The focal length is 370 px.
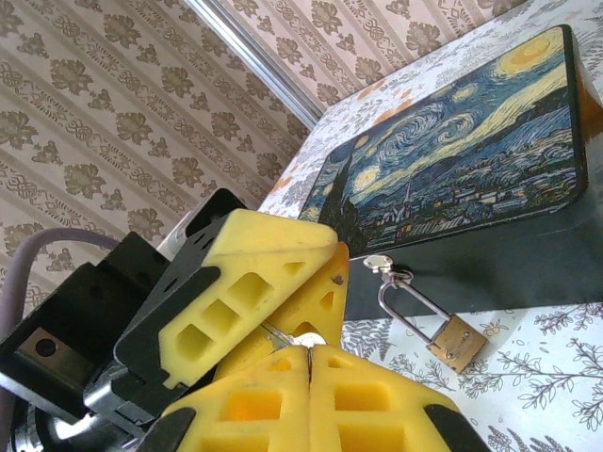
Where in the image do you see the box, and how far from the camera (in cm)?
(471, 141), 24.2 cm

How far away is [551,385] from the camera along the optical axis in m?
0.199

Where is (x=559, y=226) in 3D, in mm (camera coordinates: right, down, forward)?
(121, 0, 172)

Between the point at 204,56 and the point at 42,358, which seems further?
the point at 204,56

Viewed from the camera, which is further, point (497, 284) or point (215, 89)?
point (215, 89)

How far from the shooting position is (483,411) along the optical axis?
0.706ft

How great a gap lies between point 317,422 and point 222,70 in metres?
0.896

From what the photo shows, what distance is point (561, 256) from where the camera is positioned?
189 mm

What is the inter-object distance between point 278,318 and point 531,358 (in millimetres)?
183

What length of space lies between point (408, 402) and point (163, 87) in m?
0.839

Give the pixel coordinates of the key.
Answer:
[312, 340]

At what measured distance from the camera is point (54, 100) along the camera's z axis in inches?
26.27

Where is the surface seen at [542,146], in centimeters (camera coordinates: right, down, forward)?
(12.7, -4.2, 19.5)

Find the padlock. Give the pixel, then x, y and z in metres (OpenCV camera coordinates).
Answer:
(457, 342), at (0.099, 0.075, 0.236)

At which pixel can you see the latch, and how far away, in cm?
[379, 265], 24.9 cm

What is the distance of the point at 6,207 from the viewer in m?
0.622

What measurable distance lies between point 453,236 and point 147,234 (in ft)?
2.184

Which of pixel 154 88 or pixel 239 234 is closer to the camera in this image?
pixel 239 234

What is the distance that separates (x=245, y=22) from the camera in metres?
0.824

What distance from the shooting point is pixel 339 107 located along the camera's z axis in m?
0.823

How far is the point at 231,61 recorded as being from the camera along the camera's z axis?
0.856m
